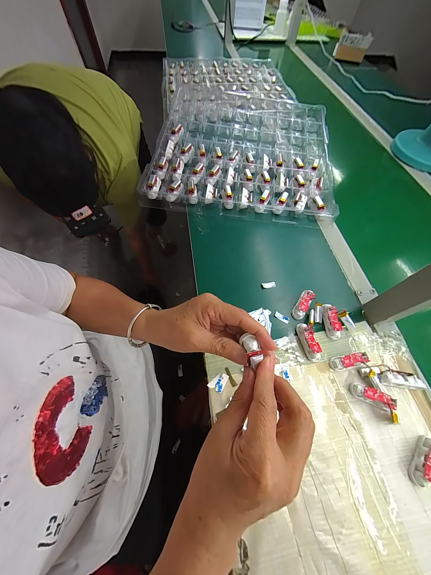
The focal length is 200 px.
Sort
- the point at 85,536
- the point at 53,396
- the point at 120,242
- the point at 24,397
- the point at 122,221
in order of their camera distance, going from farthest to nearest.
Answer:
the point at 120,242
the point at 122,221
the point at 85,536
the point at 53,396
the point at 24,397

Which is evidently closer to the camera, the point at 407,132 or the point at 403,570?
the point at 403,570

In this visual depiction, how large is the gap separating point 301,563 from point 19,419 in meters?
0.34

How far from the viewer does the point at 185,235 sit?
142.4cm

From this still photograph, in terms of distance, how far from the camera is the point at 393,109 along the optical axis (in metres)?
0.66

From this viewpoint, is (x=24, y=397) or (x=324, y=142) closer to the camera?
(x=24, y=397)

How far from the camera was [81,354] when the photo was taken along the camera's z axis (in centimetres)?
26.1

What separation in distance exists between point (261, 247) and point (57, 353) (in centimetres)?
38.1

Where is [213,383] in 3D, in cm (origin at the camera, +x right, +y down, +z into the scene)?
(-0.2, 14.7, 31.0)

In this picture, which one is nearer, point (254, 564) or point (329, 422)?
point (254, 564)

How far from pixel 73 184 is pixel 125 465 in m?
0.59

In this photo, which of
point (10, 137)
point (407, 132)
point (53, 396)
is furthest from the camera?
point (407, 132)

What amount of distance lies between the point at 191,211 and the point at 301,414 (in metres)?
0.45

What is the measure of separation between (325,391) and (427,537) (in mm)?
176

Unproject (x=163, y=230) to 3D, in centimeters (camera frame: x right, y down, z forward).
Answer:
(-36.0, -39.6, 140.6)

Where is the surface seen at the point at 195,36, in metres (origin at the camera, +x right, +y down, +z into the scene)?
(-0.117, -1.495, 1.208)

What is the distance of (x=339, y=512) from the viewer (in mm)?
247

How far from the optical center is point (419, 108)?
1.974 feet

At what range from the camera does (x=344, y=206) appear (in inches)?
32.33

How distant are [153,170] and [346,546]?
721mm

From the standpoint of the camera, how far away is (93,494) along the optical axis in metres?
0.25

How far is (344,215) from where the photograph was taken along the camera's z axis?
0.83 meters

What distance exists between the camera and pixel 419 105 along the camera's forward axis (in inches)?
23.72
